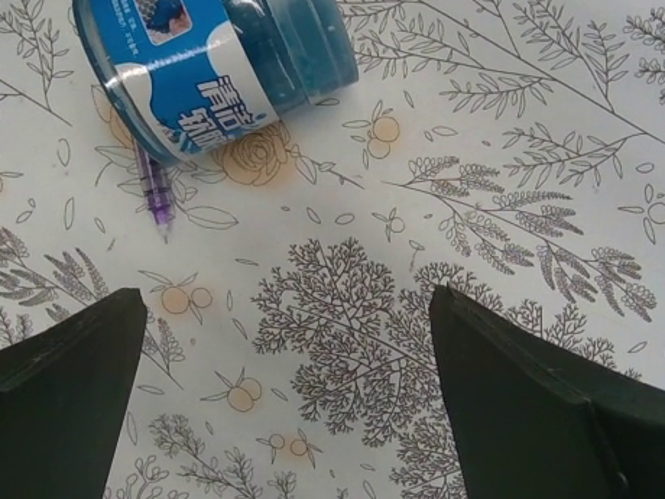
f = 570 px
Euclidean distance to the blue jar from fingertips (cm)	7.6
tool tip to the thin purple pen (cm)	9.4
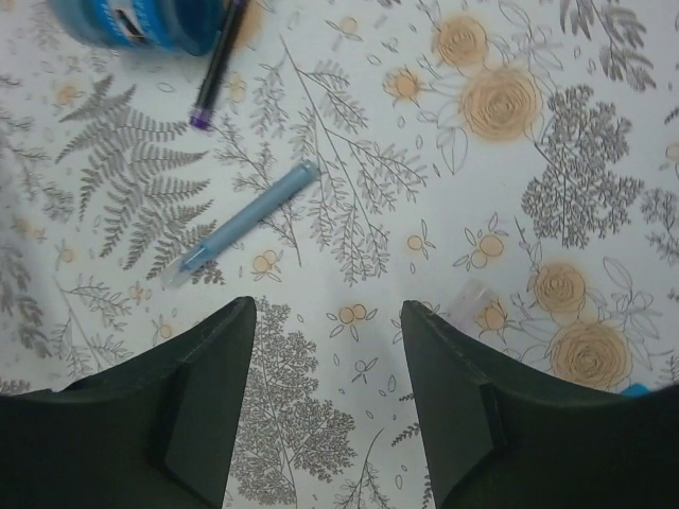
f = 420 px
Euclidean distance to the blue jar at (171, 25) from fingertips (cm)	17.1
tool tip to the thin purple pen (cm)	16.7
